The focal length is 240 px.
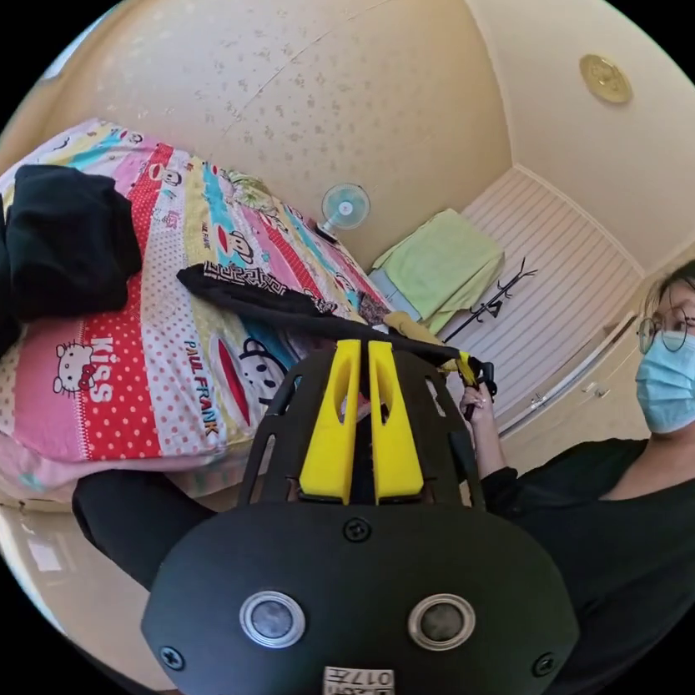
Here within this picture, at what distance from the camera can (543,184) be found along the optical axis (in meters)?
2.04

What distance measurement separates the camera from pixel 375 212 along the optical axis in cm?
218.9

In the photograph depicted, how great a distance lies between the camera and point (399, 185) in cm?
201.4

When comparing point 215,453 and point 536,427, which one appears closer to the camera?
point 215,453

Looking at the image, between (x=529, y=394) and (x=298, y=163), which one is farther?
(x=529, y=394)

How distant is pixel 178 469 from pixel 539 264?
3370mm

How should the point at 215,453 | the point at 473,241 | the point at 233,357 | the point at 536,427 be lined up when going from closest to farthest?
the point at 215,453
the point at 233,357
the point at 536,427
the point at 473,241

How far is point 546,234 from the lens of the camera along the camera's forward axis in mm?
2069

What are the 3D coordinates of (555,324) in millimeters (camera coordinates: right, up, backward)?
(2385, 264, -2054)

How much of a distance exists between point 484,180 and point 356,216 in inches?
85.65

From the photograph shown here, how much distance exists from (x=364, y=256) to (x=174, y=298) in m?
2.50

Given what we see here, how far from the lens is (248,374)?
0.46m

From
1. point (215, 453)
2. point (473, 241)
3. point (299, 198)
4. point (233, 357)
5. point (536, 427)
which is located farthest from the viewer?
point (473, 241)

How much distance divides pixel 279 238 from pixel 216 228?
0.44 m

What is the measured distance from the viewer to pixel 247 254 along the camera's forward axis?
80.2 centimetres

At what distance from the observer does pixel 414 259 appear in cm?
258.0

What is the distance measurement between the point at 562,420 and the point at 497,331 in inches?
62.83

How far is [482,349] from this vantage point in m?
2.50

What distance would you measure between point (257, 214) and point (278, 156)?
2.153ft

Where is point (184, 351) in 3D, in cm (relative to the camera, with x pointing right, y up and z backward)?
(-29.8, -0.7, -37.7)

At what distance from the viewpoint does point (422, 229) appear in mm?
2587

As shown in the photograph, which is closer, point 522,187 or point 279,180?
point 279,180

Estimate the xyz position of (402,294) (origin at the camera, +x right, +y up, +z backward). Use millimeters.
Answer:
(622, 611, -2604)
